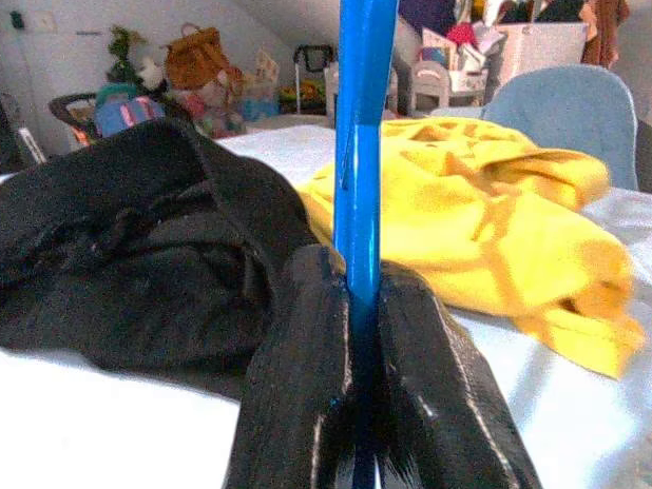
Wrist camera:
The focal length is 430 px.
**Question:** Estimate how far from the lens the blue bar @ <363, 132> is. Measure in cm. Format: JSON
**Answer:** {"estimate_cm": 8.4}

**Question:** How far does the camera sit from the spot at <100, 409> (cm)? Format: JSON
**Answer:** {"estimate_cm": 22.1}

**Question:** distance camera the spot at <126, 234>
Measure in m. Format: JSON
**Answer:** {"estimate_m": 0.253}

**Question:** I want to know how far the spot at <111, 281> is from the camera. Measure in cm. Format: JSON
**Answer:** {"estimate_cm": 23.7}

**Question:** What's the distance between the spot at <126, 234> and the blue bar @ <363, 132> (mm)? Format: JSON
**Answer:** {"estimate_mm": 211}

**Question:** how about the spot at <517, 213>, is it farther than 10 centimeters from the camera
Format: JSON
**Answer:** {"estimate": true}

